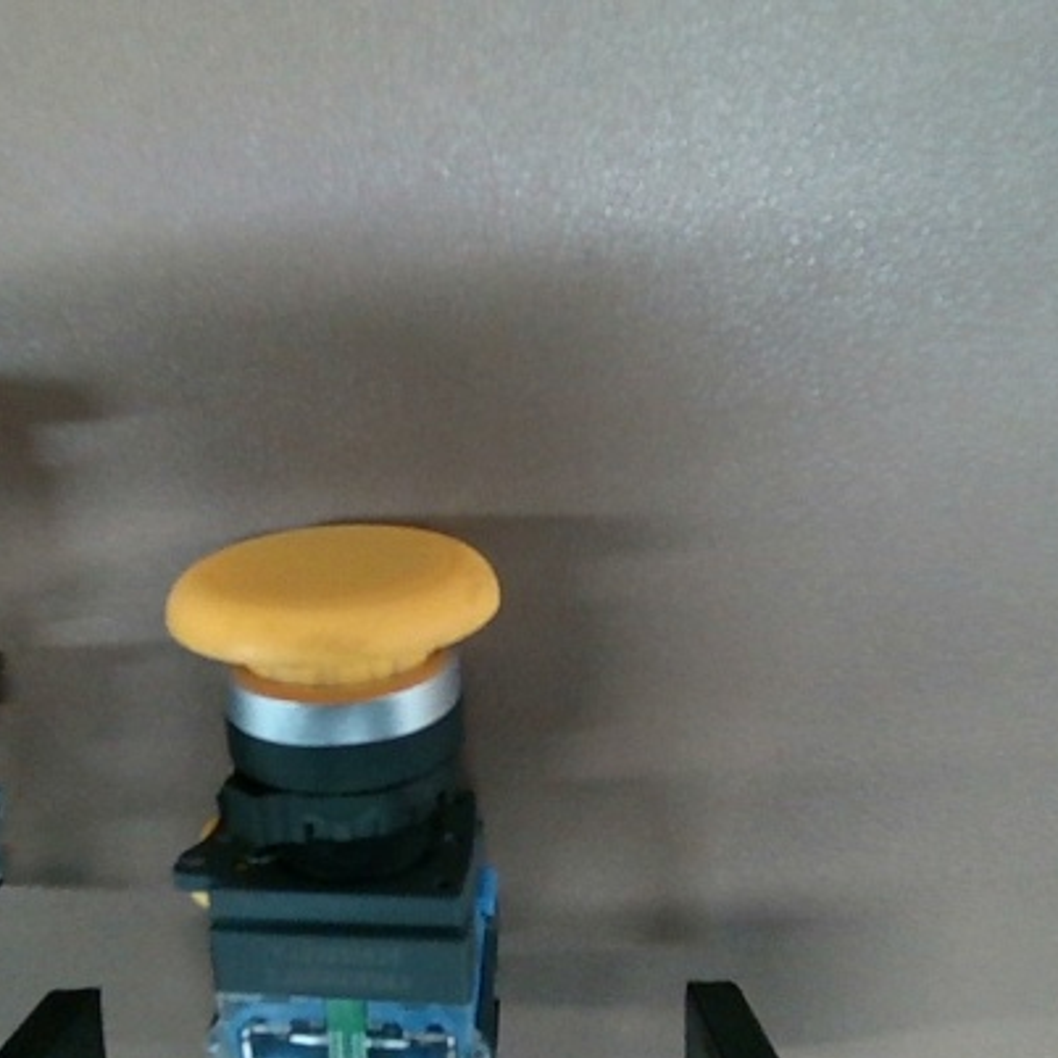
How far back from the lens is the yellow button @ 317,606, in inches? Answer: Maybe 4.6 inches.
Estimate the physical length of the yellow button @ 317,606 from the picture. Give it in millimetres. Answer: Estimated 40 millimetres.
